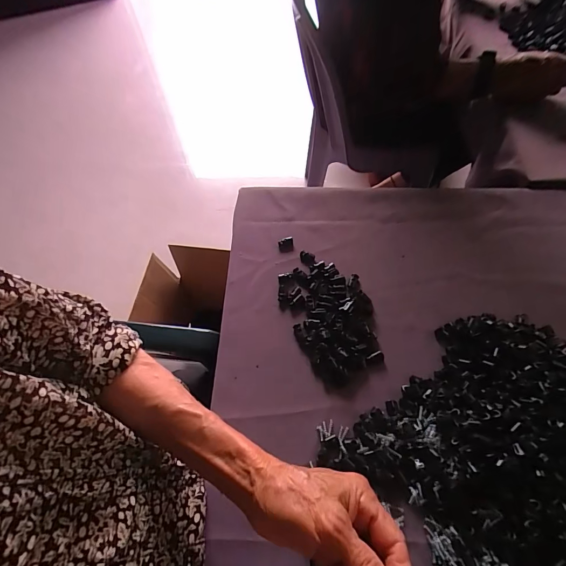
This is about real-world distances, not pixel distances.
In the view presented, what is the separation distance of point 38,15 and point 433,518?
2309 mm

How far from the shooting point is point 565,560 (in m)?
0.294

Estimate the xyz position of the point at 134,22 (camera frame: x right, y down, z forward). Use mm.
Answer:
(-896, -1570, 2102)

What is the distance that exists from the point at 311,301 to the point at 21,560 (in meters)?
0.339

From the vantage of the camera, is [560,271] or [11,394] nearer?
[11,394]

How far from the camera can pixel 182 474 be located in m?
0.339

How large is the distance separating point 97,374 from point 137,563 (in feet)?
0.478

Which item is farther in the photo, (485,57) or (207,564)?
(485,57)

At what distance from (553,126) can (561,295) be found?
0.296m

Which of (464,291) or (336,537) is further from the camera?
(464,291)

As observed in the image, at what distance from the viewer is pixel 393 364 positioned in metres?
0.409

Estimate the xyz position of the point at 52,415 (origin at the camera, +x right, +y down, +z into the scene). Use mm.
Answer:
(-147, 85, 222)

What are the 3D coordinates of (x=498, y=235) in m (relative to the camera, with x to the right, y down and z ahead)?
(0.304, -0.066, 0.491)

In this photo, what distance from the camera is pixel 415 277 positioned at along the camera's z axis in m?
0.463

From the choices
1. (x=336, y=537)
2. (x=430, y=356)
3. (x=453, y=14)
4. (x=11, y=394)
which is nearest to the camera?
(x=11, y=394)

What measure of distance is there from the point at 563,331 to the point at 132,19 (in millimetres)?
2705

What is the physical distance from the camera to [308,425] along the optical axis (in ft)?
1.251

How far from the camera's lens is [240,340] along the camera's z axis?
42.4 cm

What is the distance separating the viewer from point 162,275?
2.586 ft

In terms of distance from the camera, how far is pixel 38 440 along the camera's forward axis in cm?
22.2

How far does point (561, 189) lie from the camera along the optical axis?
1.683 feet

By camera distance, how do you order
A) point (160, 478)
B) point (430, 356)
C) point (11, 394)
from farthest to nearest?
point (430, 356)
point (160, 478)
point (11, 394)

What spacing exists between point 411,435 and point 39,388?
333 millimetres
